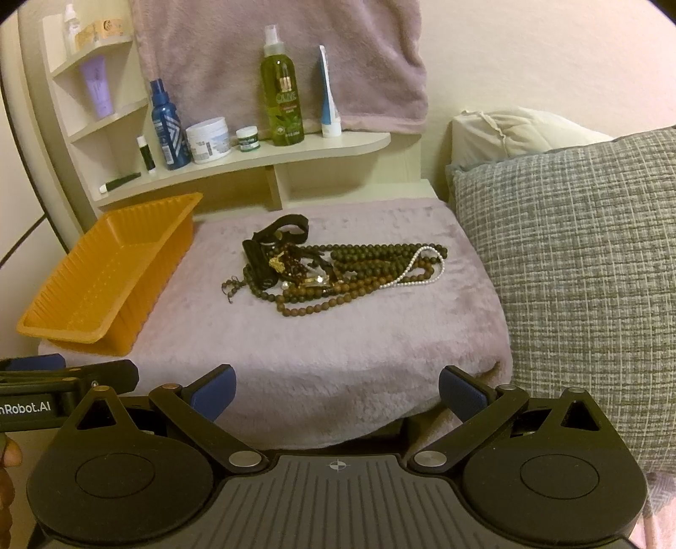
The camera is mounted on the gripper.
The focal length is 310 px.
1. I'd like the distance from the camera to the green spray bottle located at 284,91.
I'd say 36.0 centimeters.
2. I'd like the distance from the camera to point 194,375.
I'd say 27.7 centimeters.
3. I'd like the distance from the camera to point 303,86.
I'd say 38.9 centimeters.
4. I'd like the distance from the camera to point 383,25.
I'd say 32.1 centimeters.
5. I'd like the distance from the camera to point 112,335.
I'd say 25.0 centimeters.
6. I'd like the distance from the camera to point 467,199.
I'd say 38.0 centimeters.
